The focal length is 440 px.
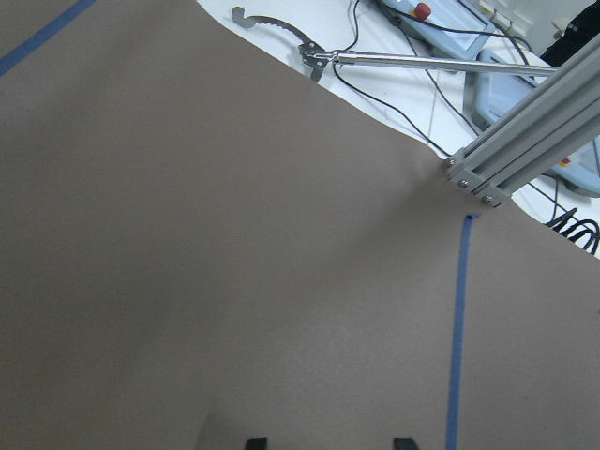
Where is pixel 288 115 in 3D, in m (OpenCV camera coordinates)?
(-0.011, -0.103, 0.400)

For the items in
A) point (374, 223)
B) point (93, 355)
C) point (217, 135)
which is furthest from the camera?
point (374, 223)

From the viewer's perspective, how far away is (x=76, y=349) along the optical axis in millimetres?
237

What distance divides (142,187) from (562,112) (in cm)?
34.2

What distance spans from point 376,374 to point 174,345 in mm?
142

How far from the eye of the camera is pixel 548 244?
1.586ft

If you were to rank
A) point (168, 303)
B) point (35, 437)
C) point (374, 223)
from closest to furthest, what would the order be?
point (35, 437) → point (168, 303) → point (374, 223)

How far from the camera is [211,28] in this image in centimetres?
41.3

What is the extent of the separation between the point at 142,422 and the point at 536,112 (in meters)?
0.378

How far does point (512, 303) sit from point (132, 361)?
0.336 metres

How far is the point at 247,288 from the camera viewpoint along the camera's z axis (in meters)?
0.299

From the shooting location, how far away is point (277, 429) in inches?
10.29

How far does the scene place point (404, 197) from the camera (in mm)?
416

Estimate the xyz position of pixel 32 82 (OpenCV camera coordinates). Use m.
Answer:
(-0.188, -0.101, 0.304)

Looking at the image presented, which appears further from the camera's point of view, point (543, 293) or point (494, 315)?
point (543, 293)

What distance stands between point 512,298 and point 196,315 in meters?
0.300

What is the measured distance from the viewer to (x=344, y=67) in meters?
0.661

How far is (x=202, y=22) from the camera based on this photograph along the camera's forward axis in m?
0.412

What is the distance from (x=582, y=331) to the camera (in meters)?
0.435

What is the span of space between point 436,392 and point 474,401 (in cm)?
3.7

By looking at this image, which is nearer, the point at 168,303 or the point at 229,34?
the point at 168,303

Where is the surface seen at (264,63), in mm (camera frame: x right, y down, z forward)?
(-34, -159, 422)

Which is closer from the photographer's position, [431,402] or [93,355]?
[93,355]
